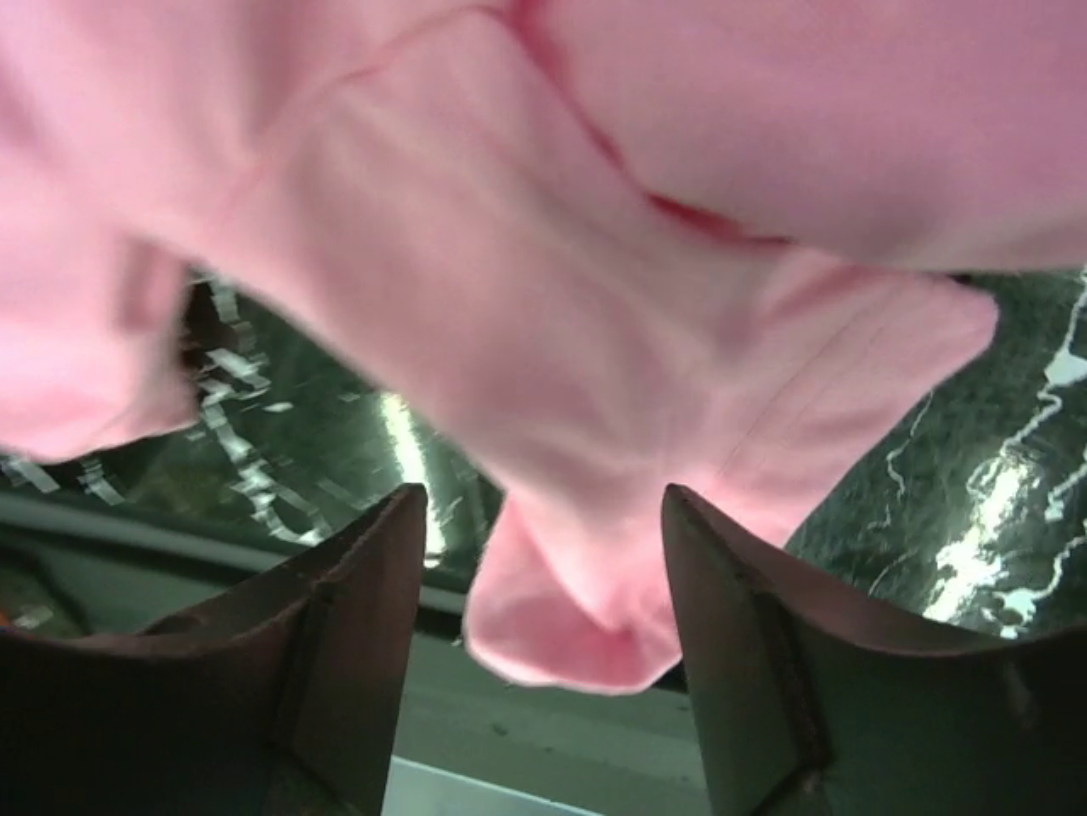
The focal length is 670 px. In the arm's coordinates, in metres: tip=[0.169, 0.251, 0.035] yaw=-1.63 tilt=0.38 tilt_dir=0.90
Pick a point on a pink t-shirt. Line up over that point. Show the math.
Pink t-shirt: pixel (559, 339)
Where the gripper would land: (542, 502)
Gap right in the picture ≈ 0.005 m
Gap up in the picture ≈ 0.045 m
Picture right, in the arm's axes = (cos(yaw), sin(yaw)) = (cos(-1.63), sin(-1.63)) = (-0.059, -0.998)
Picture up, in the arm's axes = (-sin(yaw), cos(yaw)) = (0.998, -0.059)
Move = gap right * picture right + gap up * picture up = 0.005 * (-0.059, -0.998) + 0.045 * (0.998, -0.059) = (0.045, -0.008) m
Goal = tip + move = (0.169, 0.251) + (0.045, -0.008) = (0.214, 0.243) m
Distance to move = sqrt(0.045^2 + (-0.008)^2) = 0.046 m
Lined up before moving (within 0.02 m)? 0.046 >= 0.02, so no
